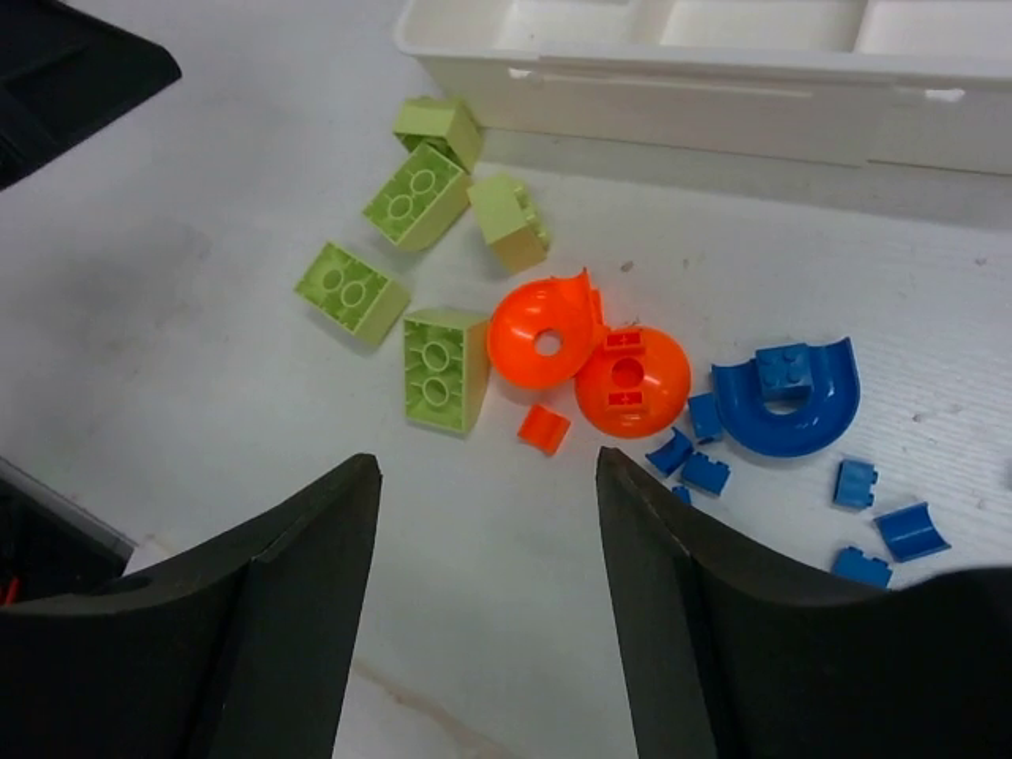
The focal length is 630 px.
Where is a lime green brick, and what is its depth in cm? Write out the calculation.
Position in the image: (342, 285)
Endpoints: (334, 320), (371, 268)
Span in pixels = √((371 - 334)² + (320 - 268)²) = 64 px
Actual span ≈ 3.0 cm
Depth = focal length · actual span / span in pixels = 630 · 3.0 / 64 = 29.5 cm
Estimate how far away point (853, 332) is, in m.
0.233
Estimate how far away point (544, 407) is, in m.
0.268
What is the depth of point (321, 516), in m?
0.103
